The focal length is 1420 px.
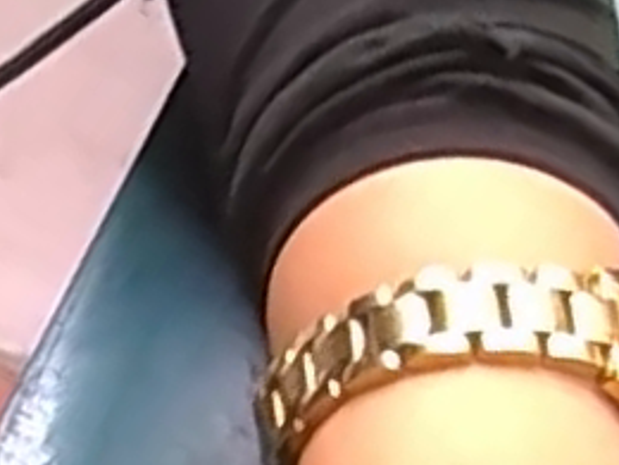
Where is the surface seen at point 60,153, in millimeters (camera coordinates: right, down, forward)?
(-153, -49, 928)

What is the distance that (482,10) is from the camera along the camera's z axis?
198 mm

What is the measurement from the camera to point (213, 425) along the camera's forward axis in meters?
0.239

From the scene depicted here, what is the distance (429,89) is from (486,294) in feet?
0.113

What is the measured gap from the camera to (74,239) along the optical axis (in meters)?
0.956

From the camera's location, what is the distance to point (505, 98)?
191 mm

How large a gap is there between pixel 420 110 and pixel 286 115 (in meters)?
0.020

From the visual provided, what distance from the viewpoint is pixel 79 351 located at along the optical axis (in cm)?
25.0

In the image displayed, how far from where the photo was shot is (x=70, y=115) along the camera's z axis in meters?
0.903

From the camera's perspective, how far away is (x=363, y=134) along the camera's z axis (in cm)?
19.2

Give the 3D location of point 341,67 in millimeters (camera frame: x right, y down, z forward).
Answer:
(5, -22, 196)

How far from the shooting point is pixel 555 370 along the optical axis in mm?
166

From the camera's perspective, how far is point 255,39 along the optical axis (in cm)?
21.7

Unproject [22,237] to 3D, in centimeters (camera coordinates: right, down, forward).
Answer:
(-18.6, 0.4, 98.0)
